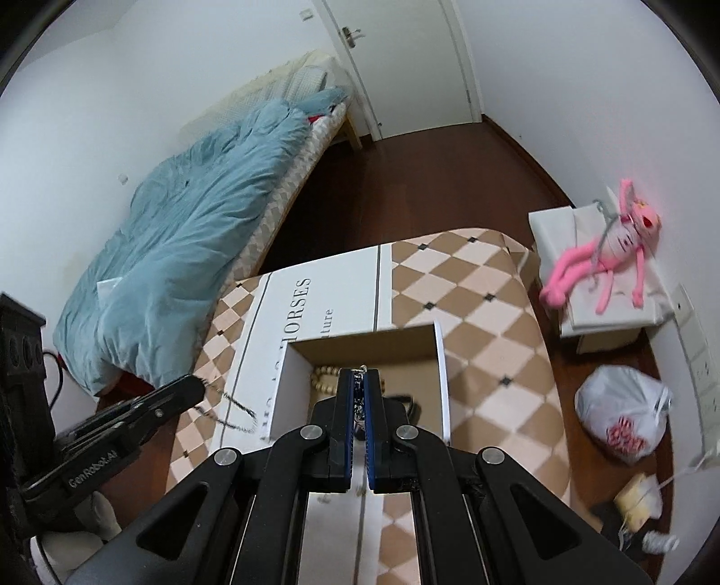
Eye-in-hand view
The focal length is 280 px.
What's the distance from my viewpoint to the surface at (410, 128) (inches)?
75.2 in or so.
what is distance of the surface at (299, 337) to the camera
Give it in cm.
It's roughly 41.7 cm from the lens.
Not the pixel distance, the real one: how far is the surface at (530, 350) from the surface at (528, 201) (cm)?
Roughly 111.7 cm in a straight line.
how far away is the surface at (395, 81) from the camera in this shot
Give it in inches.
The depth is 61.9 in.
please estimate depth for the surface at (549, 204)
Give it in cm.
99.9 cm from the camera.
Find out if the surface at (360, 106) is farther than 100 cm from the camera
yep
